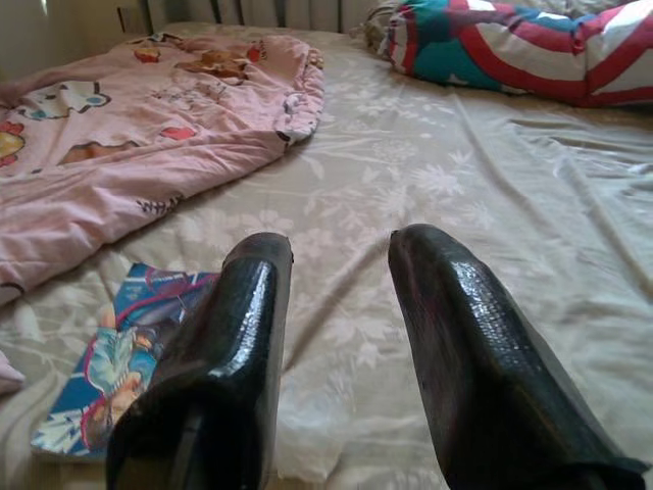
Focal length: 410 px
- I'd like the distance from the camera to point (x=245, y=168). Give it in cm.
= 66.5
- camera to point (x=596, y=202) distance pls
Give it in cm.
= 64.9
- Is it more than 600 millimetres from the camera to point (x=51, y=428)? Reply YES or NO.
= NO
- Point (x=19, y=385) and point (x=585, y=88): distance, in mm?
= 1123
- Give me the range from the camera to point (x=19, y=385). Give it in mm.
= 368
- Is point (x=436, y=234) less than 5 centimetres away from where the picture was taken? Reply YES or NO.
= NO
